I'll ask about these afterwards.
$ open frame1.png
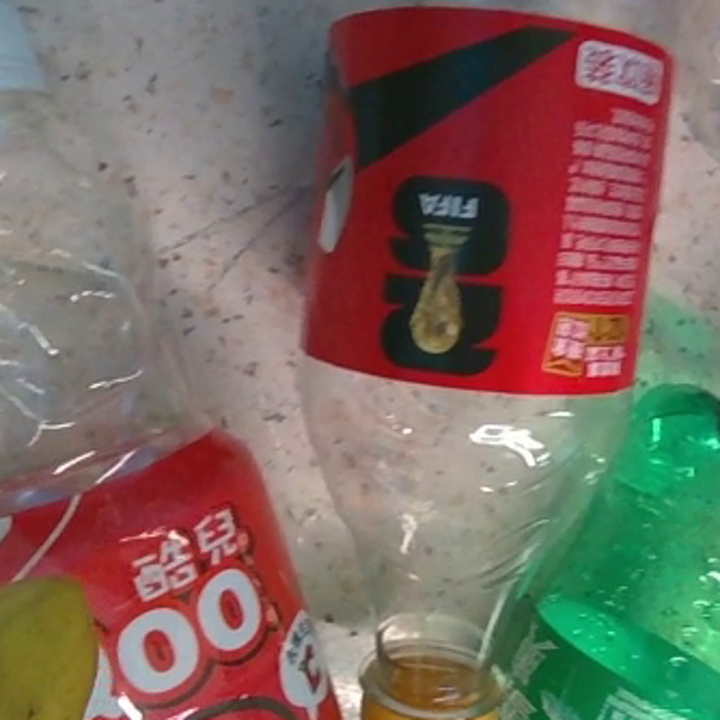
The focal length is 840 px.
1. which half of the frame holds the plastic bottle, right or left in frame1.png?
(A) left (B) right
B
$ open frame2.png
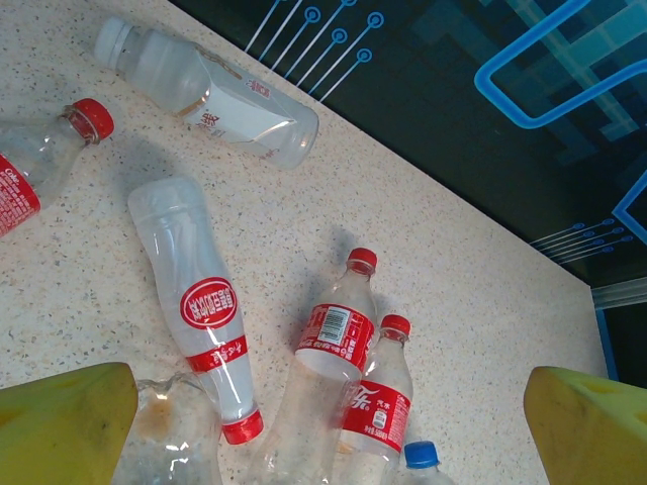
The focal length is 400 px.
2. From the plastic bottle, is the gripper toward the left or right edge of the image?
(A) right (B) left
A
